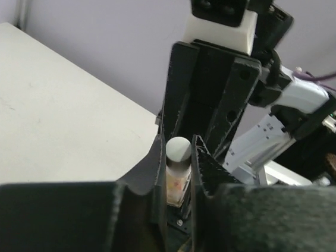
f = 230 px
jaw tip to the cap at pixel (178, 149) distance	21 mm.
